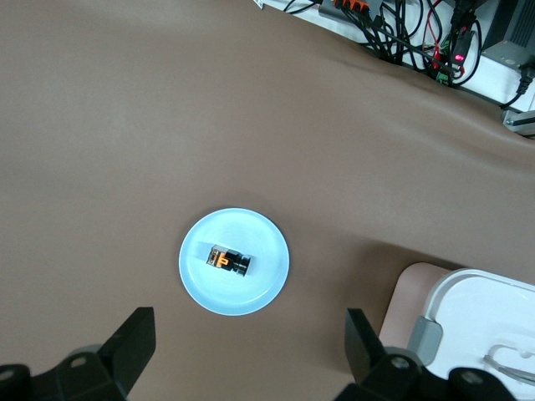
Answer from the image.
Not the length, the width: how wide is the blue plate @ (258, 287) in cm? No need to be exact.
Answer:
I'd estimate 19 cm.
closer to camera: the blue plate @ (258, 287) or the box @ (476, 310)?
Answer:
I'd say the box.
how far the blue plate @ (258, 287) from the box @ (476, 310)
(in cm) No need to be exact.
Answer:
About 33 cm, straight-line.
